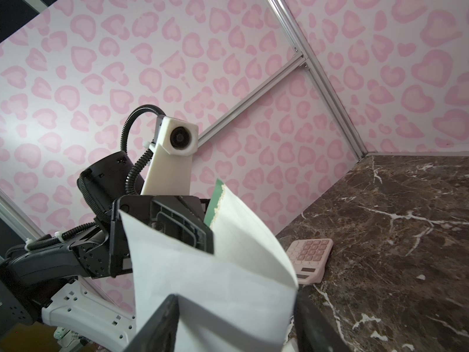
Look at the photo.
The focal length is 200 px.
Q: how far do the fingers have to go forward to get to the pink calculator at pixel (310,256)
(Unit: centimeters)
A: Estimated 27.0 centimeters.
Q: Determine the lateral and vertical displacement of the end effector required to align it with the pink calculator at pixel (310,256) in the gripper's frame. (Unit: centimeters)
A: Go 18.0 centimeters right and 27.5 centimeters down.
